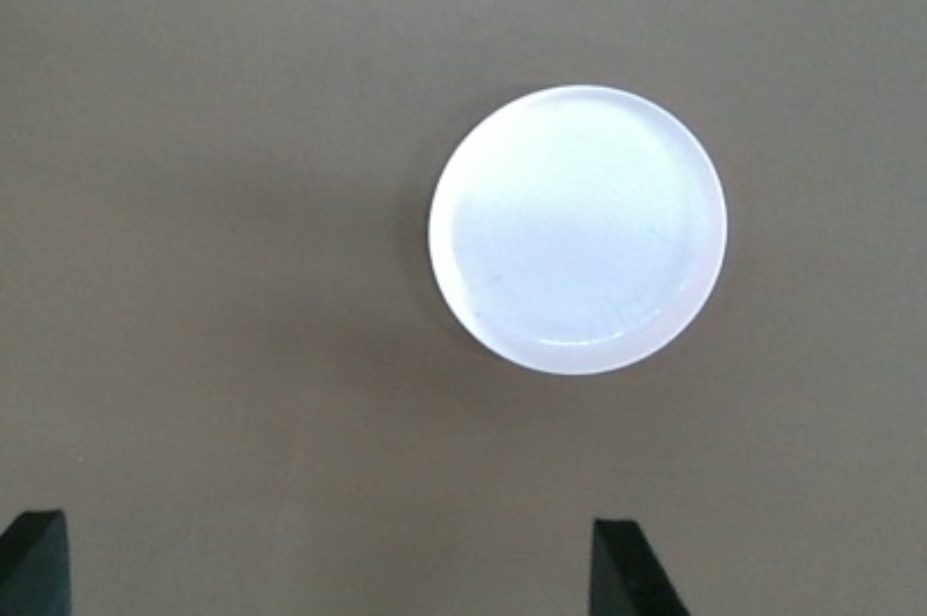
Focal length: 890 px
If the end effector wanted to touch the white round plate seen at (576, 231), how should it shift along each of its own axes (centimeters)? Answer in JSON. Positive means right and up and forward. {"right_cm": 12.9, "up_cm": 0.2, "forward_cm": 40.7}
